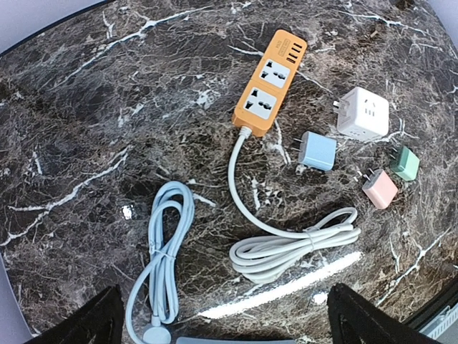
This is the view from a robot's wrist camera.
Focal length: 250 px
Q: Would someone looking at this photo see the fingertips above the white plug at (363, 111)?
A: no
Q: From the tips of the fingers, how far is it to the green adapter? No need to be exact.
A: 35 cm
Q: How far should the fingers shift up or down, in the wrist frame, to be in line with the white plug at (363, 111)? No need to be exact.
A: up 5 cm
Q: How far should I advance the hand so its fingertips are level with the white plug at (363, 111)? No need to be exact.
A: 22 cm
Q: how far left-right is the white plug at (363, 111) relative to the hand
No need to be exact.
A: right 18 cm
